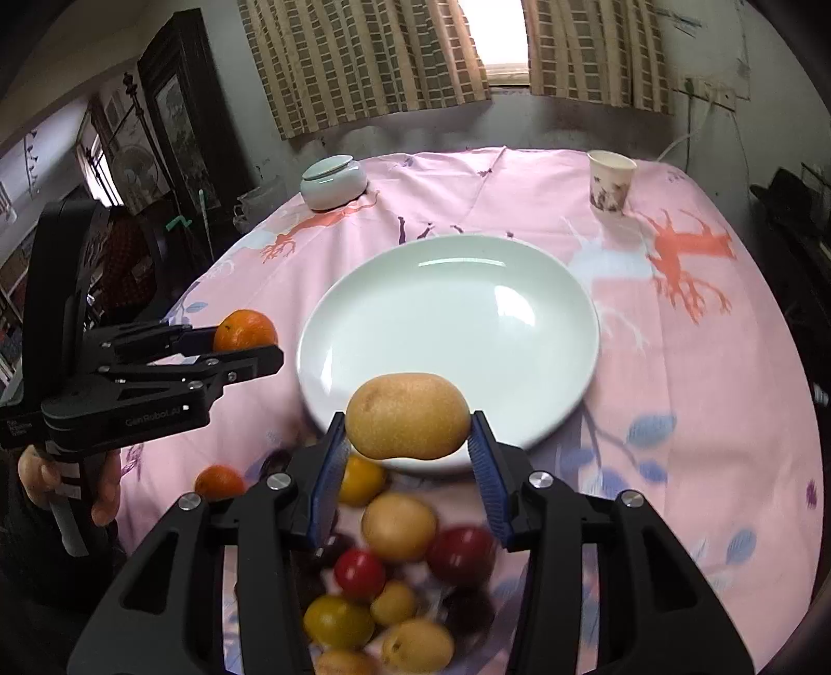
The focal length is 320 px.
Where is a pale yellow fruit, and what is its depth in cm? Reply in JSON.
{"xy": [416, 416], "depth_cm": 10.4}
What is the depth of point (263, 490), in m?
0.070
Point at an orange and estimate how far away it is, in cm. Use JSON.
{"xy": [246, 329], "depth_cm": 17.2}
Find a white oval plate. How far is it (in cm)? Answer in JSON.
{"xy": [492, 315], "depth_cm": 28.5}
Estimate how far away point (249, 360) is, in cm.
15.9
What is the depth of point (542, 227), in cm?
37.6
